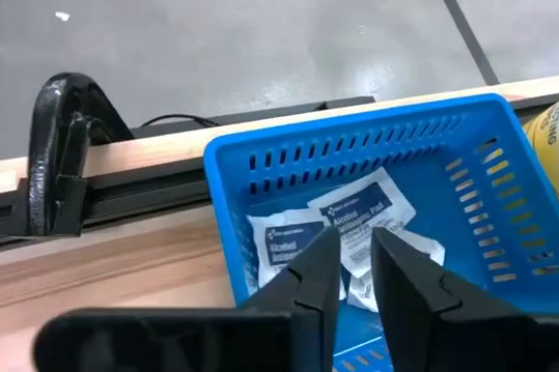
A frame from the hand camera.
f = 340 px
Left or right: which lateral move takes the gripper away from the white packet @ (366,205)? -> left
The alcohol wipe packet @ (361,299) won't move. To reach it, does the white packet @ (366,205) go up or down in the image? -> down
